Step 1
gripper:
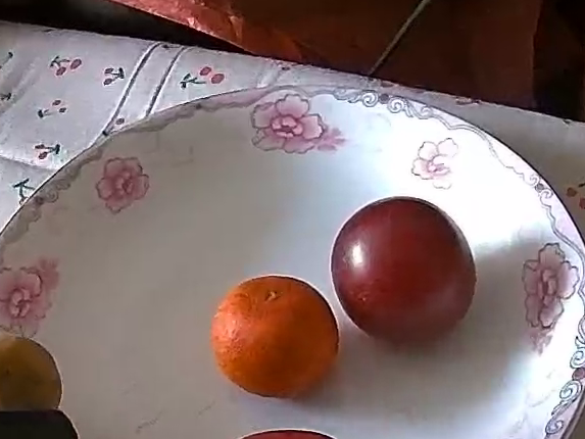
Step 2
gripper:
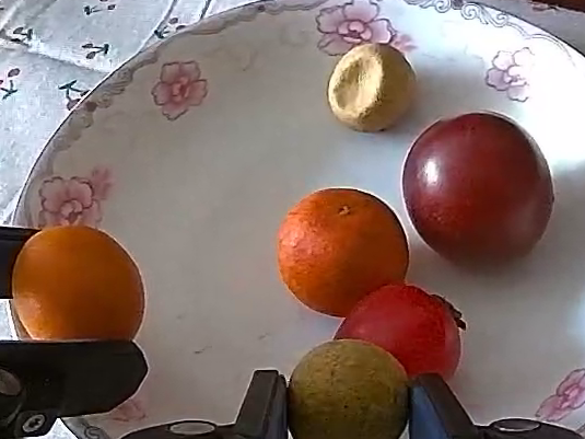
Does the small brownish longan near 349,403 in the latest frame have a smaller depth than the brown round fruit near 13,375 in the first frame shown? Yes
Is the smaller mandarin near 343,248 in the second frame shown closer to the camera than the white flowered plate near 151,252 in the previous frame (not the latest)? Yes
